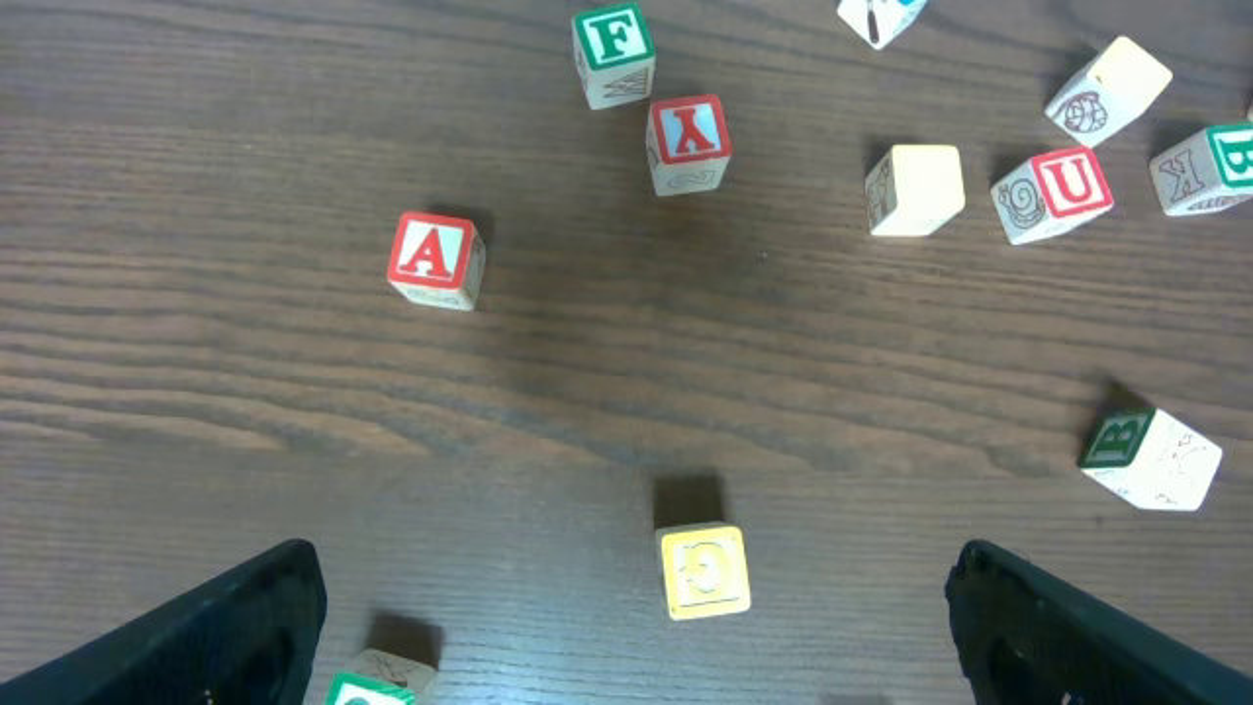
Which side of the image would the block at (1111, 91) move toward on its way to the yellow cube at (701, 547), the left or the right?

left

In the robot's view, is the yellow cube at (701, 547) wider than 13 mm?

yes

With respect to the picture, does the yellow cube at (701, 547) head down or up to reach the block at (1111, 91)?

up

